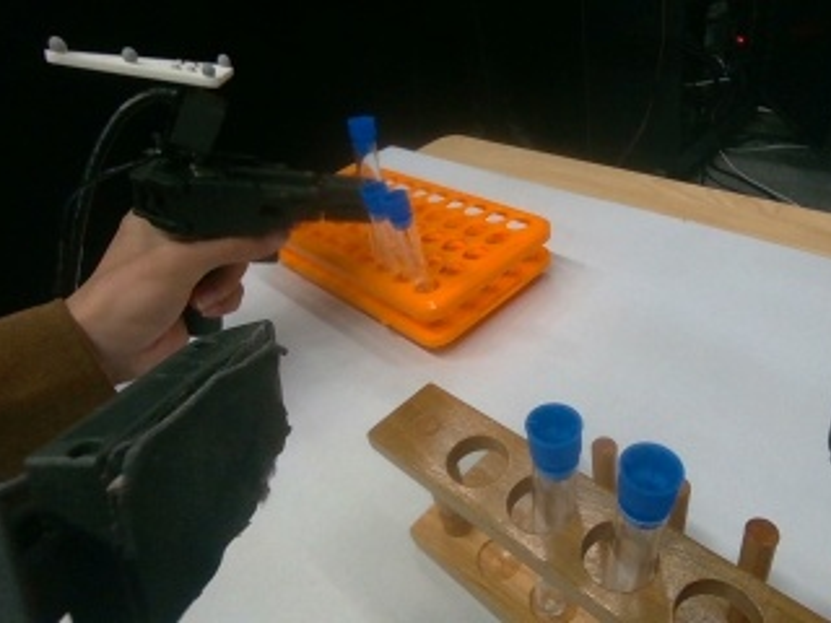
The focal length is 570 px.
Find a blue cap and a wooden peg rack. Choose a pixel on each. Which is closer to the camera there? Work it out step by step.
Blue cap: pixel (554, 421), depth ~ 16.4 cm
Wooden peg rack: pixel (442, 442), depth ~ 21.3 cm
Compare the depths: 16.4 < 21.3
Closer to the camera: blue cap
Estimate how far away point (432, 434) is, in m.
0.22
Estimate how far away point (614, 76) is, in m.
1.49
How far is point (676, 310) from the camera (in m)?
0.38
